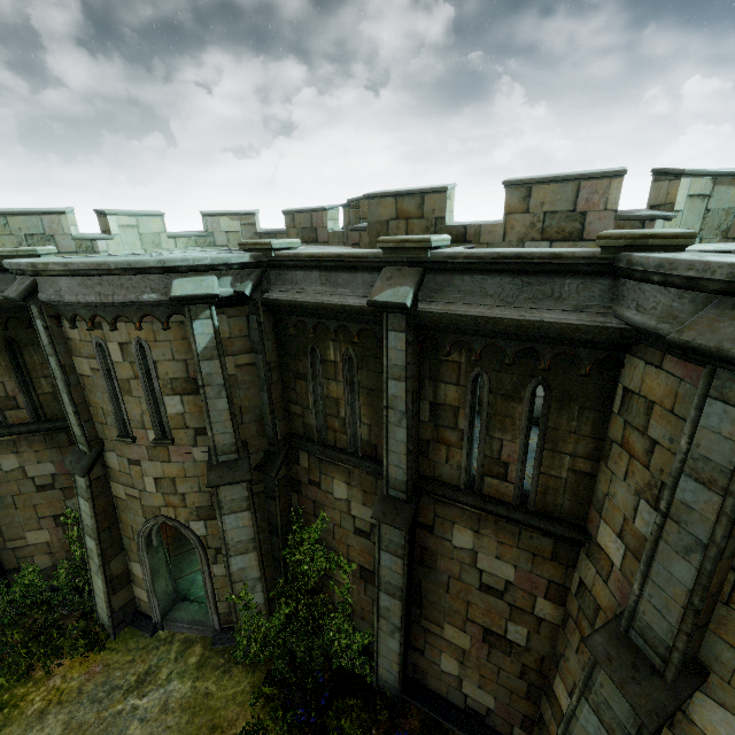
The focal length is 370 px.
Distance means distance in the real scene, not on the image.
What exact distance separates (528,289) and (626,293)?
1202 mm

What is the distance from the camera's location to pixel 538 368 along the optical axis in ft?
19.1

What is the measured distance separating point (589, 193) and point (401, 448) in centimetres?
653

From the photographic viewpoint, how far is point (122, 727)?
8664 millimetres

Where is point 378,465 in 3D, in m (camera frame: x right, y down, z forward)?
(0.24, 2.15, 8.05)

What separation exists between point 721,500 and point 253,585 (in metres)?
9.81

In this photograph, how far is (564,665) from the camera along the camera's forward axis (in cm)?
666

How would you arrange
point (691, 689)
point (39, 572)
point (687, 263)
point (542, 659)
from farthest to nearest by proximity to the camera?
point (39, 572), point (542, 659), point (691, 689), point (687, 263)

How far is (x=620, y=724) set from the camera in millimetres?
4730

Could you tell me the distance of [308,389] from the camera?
28.5 feet

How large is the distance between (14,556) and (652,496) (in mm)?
16473

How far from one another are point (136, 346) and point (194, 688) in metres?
8.81

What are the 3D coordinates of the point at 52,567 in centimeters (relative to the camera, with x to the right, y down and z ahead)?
(-1000, 636, 1166)

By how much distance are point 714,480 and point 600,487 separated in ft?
7.53

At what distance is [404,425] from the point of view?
700 cm

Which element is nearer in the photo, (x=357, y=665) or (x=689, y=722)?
(x=689, y=722)

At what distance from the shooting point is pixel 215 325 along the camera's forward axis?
7789 millimetres

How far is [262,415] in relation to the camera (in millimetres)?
9172

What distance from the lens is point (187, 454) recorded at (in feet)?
29.6

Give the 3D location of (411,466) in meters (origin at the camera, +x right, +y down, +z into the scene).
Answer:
(0.87, 1.96, 7.23)

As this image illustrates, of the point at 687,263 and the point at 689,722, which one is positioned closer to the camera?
the point at 687,263

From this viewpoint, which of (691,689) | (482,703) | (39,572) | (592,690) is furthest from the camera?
(39,572)
